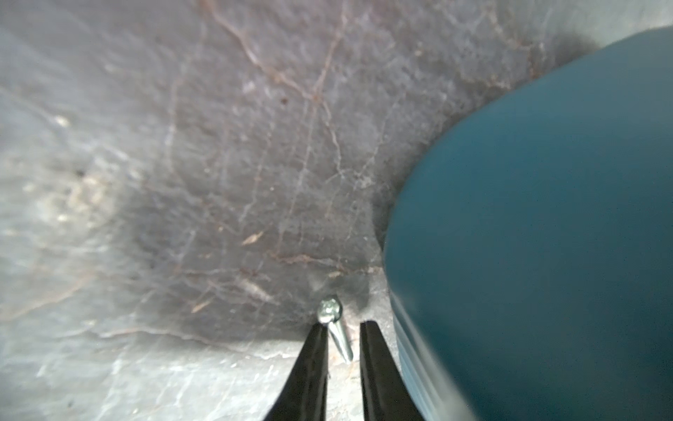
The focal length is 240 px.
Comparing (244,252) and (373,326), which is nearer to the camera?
(244,252)

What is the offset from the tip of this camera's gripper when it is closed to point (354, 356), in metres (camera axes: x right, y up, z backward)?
(0.007, -0.021, -0.022)

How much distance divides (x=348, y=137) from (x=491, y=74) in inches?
1.98

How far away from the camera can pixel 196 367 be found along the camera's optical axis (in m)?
0.075

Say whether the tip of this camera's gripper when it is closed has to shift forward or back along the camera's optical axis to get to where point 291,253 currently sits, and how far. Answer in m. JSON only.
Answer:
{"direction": "back", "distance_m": 0.025}

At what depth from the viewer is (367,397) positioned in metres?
0.076

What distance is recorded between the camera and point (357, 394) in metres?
0.140

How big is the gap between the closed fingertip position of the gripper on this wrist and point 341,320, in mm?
6

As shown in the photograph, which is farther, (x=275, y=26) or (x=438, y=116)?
(x=438, y=116)

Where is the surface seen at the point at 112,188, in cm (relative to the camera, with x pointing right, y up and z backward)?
(-4.3, 0.3, -4.5)

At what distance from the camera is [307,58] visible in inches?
1.93

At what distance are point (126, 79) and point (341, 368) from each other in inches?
5.05

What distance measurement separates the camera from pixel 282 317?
81 mm

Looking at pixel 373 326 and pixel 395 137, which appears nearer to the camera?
pixel 395 137

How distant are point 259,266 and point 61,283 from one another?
3.9 cm

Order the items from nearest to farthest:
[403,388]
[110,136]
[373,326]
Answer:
[110,136]
[403,388]
[373,326]

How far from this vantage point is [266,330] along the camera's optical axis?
0.081 metres

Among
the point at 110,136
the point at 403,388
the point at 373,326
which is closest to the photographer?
the point at 110,136

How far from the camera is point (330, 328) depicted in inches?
3.78

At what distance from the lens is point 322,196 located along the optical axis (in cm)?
6.6

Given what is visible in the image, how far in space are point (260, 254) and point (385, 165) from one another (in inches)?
1.72

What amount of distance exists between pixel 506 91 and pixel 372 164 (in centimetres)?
5.2

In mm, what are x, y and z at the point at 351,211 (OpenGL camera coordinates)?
(4, -2, -73)

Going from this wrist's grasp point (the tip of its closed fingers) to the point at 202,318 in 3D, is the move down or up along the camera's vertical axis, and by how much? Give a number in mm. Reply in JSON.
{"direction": "up", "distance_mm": 20}

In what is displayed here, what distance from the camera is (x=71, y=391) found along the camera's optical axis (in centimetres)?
6.0

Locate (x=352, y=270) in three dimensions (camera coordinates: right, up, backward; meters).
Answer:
(0.005, -0.023, -0.086)

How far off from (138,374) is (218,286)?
0.034 meters
